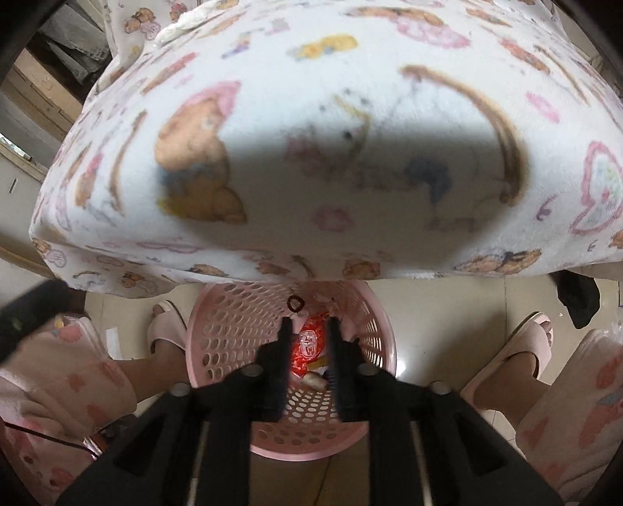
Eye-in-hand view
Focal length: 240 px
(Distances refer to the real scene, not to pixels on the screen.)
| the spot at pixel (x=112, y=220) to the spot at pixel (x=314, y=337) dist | 40.2 cm. |
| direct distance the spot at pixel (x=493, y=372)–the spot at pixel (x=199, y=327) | 49.1 cm. |
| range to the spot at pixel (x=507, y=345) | 32.4 cm. |
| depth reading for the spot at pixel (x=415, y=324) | 39.6 cm. |
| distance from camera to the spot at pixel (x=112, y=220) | 6.1 cm. |
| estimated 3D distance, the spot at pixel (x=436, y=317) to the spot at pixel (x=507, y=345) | 17.3 cm. |
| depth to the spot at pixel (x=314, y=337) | 42.5 cm. |
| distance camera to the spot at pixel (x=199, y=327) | 26.9 cm. |
